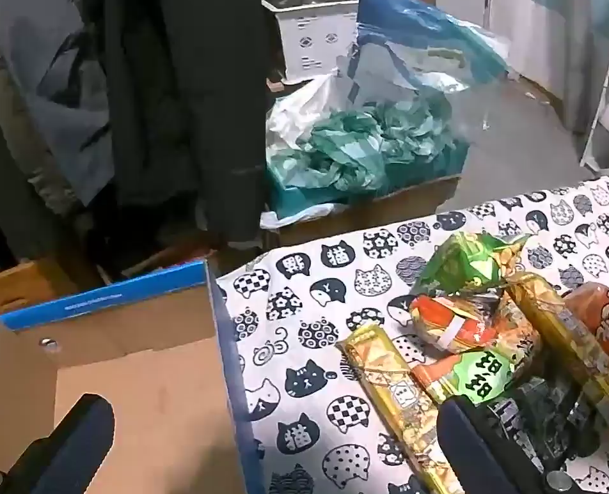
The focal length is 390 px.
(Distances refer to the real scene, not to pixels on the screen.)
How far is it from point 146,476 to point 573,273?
542 millimetres

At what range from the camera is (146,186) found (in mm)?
605

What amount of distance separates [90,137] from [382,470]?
23.34 inches

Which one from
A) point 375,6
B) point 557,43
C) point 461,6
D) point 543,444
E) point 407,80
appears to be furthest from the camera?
point 461,6

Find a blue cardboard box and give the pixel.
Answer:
(240, 428)

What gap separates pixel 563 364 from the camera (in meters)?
0.31

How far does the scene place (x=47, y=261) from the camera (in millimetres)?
710

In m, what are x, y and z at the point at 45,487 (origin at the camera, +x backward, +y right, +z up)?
(-0.055, -0.052, -0.048)

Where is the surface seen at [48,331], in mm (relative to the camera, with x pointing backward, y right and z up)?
(-323, -253, -79)

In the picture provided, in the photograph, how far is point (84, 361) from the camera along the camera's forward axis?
1.206ft

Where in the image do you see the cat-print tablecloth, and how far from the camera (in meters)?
[340,492], 0.268 meters

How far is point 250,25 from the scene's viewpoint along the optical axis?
439mm

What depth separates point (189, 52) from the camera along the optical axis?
421mm

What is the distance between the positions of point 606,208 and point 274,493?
0.59m

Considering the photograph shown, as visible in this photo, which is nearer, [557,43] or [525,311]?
[525,311]

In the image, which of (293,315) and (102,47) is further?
(102,47)

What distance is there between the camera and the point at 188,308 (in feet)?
1.14

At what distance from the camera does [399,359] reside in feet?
1.09

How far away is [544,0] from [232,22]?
161.4 cm
